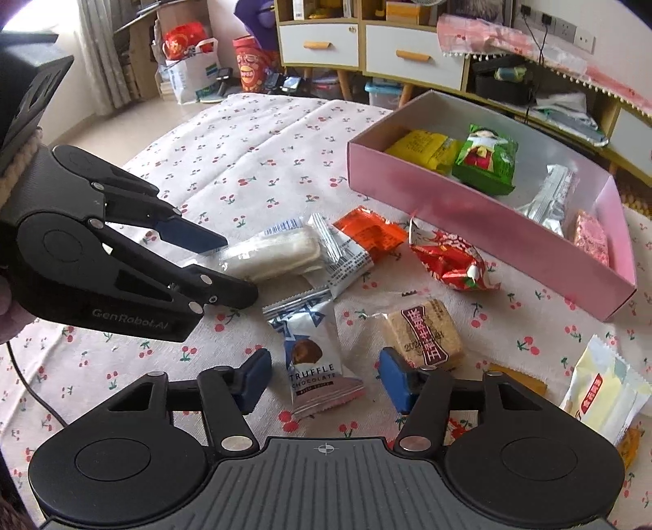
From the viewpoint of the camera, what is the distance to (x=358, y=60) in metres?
0.905

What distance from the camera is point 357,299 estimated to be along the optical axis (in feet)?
0.599

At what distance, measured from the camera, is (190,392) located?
8.1cm

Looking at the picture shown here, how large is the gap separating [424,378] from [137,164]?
1.354 feet

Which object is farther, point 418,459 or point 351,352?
point 351,352

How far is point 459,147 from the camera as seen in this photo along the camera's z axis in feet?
0.871

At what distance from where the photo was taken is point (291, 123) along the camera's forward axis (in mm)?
347

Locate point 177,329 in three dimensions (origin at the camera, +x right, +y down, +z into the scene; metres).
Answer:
(-0.060, 0.019, 0.110)

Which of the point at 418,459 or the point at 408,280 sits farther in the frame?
the point at 408,280

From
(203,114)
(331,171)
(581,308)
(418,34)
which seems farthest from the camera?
(418,34)

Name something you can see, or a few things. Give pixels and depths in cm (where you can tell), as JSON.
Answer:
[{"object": "pale yellow packet", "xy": [602, 391]}, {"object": "blue-and-white truffle chocolate packet", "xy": [316, 359], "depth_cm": 14.5}, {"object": "square biscuit", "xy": [424, 334], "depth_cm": 14.9}]

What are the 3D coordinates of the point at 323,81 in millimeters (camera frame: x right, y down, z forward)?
(-15, -833, 1074)

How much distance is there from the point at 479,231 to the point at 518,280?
1.83 inches

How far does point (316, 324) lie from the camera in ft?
0.499

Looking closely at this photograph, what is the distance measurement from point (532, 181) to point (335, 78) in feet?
3.534

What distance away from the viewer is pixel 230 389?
85 millimetres

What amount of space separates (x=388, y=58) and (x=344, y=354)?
108.4 centimetres

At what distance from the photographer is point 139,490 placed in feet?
0.121
